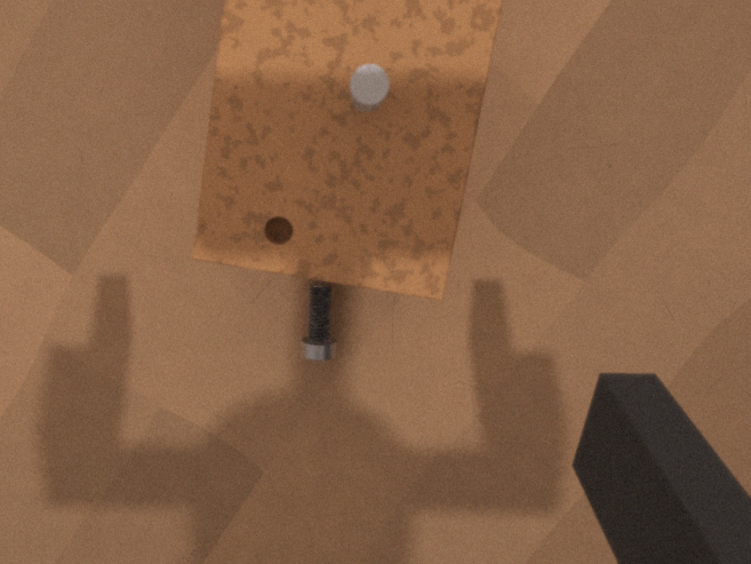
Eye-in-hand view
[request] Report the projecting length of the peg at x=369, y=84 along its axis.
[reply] 2 centimeters
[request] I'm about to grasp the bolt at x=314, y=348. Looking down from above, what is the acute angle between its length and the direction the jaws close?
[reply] 89 degrees
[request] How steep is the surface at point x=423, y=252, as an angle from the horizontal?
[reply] 0 degrees
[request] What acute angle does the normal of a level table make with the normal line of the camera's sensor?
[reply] 13 degrees
